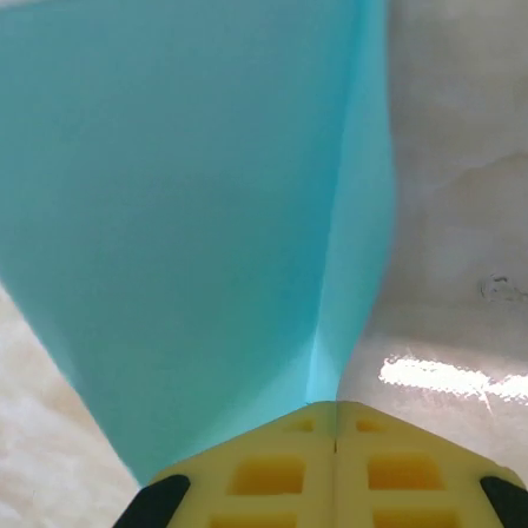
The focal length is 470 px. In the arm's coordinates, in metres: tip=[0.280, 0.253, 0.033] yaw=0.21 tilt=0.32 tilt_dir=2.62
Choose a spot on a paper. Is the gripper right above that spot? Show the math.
Paper: at (193, 198)
Going straight down, the gripper lands at: (361, 367)
Gap right in the image: about -0.043 m
Gap up in the image: about 0.042 m
Image right, in the arm's axes = (cos(yaw), sin(yaw)) = (cos(0.21), sin(0.21)) = (0.978, 0.208)
Image up, in the arm's axes = (-sin(yaw), cos(yaw)) = (-0.208, 0.978)
Move = gap right * image right + gap up * image up = -0.043 * (0.978, 0.208) + 0.042 * (-0.208, 0.978) = (-0.051, 0.032) m
New position = tip + move = (0.280, 0.253) + (-0.051, 0.032) = (0.229, 0.285) m
Length of the move = sqrt((-0.051)^2 + 0.032^2) = 0.060 m
Lined up (within 0.02 m)? 0.060 >= 0.02, so no
